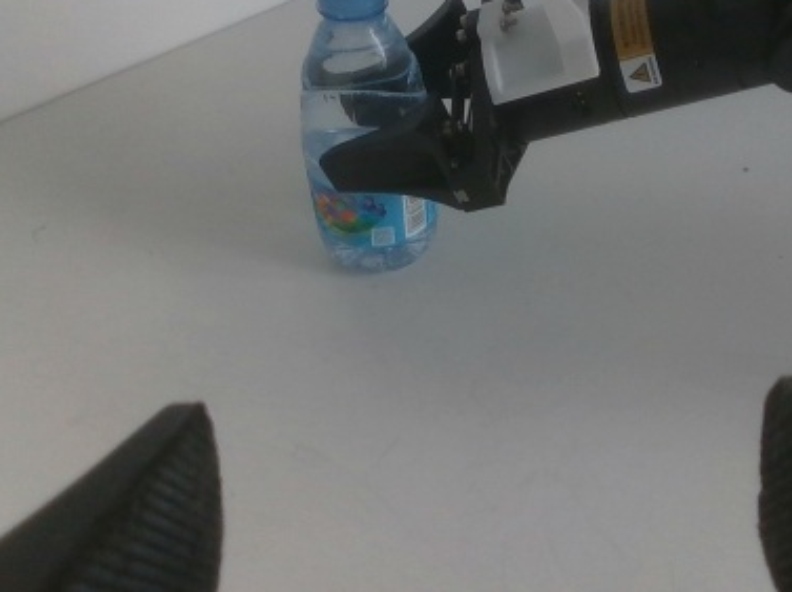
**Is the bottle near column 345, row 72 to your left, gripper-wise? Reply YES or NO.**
YES

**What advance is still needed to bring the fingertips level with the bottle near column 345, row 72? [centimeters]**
32.0 cm

